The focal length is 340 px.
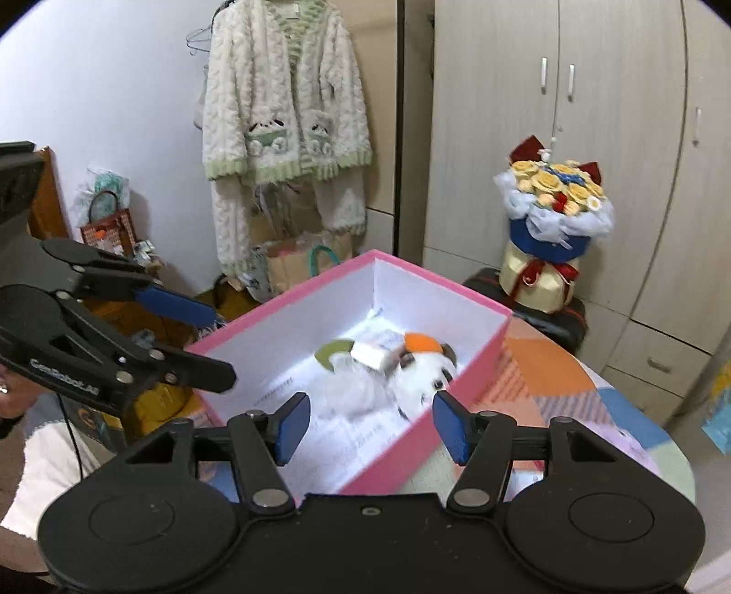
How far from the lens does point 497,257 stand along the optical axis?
0.952 m

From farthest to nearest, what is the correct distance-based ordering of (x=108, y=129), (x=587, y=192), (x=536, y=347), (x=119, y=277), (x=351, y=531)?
(x=108, y=129) → (x=587, y=192) → (x=536, y=347) → (x=119, y=277) → (x=351, y=531)

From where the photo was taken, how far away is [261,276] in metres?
1.306

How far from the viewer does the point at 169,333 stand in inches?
45.75

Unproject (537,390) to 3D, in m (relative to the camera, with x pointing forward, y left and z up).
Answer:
(0.398, -0.217, -0.088)

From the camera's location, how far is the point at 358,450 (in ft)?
1.076

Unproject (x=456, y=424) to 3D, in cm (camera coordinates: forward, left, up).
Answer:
(10.6, -2.8, -3.3)

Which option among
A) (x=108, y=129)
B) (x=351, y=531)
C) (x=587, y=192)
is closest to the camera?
(x=351, y=531)

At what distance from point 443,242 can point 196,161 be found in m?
1.120

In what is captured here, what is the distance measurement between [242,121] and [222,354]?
75.6 centimetres

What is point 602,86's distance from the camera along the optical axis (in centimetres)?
52.3

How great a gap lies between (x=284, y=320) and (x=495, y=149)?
0.756 meters

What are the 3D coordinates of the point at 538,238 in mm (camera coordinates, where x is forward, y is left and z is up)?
(594, -329, 165)

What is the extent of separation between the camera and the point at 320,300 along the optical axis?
15.95 inches

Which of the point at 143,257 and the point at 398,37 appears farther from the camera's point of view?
the point at 143,257

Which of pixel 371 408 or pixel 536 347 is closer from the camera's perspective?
pixel 371 408

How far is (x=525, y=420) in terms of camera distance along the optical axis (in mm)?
359

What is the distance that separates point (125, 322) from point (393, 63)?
4.135ft

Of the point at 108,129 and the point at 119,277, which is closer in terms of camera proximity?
the point at 119,277

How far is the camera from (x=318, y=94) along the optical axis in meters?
0.885

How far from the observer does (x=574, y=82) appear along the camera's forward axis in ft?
1.845

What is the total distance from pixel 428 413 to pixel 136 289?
22.3 centimetres

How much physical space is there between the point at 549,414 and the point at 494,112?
76.6cm
